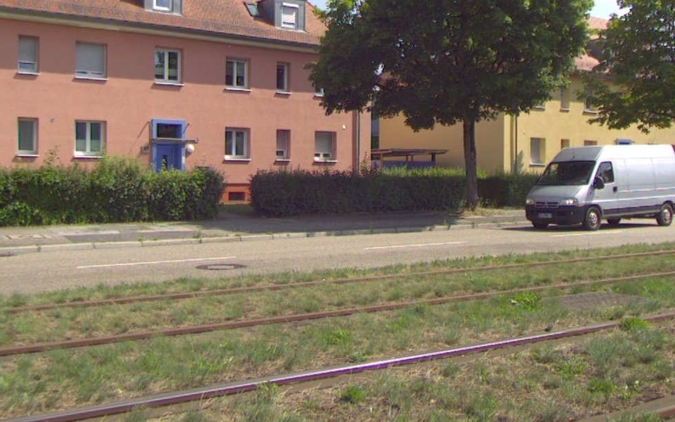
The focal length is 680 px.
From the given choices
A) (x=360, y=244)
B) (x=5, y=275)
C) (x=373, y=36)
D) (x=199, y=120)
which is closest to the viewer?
(x=5, y=275)

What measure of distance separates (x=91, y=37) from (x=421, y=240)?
1676cm

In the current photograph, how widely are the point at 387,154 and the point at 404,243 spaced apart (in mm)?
21228

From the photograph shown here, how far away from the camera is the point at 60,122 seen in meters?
24.3

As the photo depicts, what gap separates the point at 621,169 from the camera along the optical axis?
21140 millimetres

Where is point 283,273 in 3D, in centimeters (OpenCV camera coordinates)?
(-67, 72, 822)

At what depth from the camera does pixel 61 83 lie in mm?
24269

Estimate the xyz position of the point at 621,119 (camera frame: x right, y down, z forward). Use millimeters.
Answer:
(13911, -4369, 34533)

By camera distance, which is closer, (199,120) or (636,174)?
(636,174)

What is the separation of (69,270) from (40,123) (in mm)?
16241

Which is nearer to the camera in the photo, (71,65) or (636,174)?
(636,174)

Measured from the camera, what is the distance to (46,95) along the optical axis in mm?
23986

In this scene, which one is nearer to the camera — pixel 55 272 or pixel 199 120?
pixel 55 272

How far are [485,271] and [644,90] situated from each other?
2830cm

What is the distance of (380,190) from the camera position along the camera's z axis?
25040 millimetres

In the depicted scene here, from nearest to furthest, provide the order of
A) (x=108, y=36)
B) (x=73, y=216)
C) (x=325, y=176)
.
(x=73, y=216) → (x=325, y=176) → (x=108, y=36)

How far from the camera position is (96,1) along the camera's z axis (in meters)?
24.9

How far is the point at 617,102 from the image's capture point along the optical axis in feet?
112

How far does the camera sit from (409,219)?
68.1 feet

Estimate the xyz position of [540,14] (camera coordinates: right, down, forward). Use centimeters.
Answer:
(701, -660, 2392)

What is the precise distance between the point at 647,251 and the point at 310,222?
31.9 ft

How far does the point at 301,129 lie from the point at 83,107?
32.0 feet

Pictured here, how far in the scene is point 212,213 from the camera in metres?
20.6
